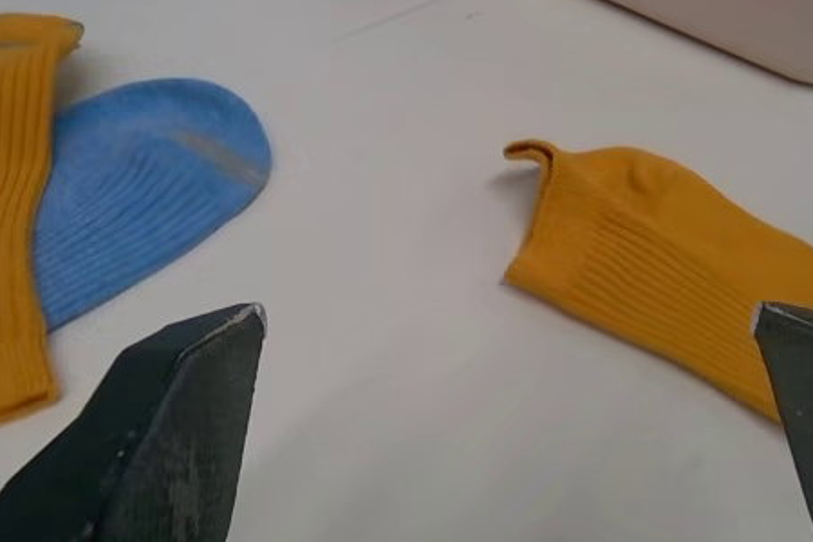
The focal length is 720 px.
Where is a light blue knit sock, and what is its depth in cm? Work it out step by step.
Position in the image: (159, 158)
Endpoints: (35, 234), (250, 109)
Apparent size = sqrt((250 - 35)^2 + (234 - 109)^2) = 249 px
True size ≈ 8.1 cm
Depth = focal length * true size / apparent size = 720 * 8.1 / 249 = 23.4 cm
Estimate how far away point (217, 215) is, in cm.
22.4
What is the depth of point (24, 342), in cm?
17.6
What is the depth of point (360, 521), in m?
0.158
